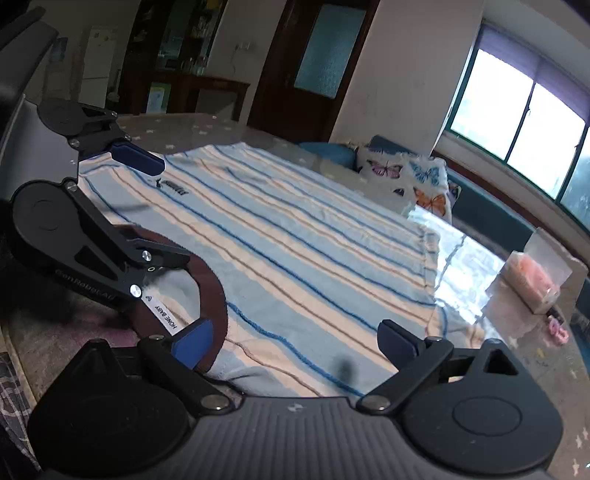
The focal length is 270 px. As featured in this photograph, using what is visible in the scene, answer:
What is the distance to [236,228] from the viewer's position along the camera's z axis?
0.884 ft

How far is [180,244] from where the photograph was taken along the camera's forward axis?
0.216m

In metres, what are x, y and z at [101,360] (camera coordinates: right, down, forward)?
(-0.063, 0.034, 0.068)

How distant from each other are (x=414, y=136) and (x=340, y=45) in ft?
4.028

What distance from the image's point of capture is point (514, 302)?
0.351 m

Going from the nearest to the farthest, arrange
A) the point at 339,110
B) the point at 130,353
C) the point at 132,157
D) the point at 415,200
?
the point at 130,353 → the point at 132,157 → the point at 415,200 → the point at 339,110

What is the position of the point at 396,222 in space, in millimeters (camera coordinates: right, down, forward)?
(171, -56, 436)

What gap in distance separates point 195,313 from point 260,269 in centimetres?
7.5

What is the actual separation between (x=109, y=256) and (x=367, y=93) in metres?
2.172

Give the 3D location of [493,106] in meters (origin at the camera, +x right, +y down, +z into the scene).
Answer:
(1.859, -1.397, 1.766)

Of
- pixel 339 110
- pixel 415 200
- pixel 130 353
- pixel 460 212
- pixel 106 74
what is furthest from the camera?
pixel 106 74

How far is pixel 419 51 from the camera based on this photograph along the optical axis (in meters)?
1.442

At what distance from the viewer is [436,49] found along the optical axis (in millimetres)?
1371

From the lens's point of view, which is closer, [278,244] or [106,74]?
[278,244]

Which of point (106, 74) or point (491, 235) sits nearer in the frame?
point (491, 235)

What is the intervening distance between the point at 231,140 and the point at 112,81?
4.936 m

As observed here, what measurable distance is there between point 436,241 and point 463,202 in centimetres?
150.2

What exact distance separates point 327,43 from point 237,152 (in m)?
2.457

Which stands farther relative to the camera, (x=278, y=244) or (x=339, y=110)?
(x=339, y=110)

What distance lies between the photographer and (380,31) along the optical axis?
58.80 inches

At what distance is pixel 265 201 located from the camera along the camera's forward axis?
342mm

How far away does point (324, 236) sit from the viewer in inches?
12.28

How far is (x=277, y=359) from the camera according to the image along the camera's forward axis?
0.160m
